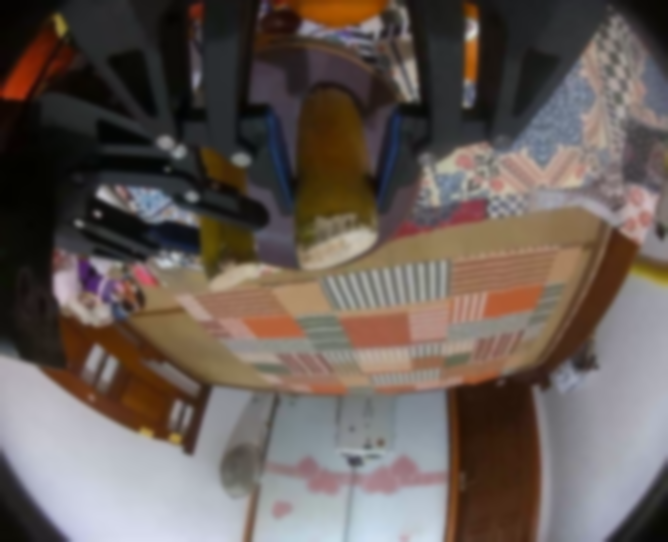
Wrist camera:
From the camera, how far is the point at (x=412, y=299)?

~0.592 m.

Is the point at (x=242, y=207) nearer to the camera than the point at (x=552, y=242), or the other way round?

The point at (x=242, y=207).

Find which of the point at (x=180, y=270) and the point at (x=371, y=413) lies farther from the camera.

The point at (x=371, y=413).

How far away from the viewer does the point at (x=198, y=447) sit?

~1.211 m.

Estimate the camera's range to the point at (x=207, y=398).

~1.390 m.

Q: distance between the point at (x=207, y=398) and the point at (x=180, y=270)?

~1.206 m.

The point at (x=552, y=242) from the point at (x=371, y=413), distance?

~1.420 m.

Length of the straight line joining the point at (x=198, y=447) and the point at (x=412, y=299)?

~1.629 m.

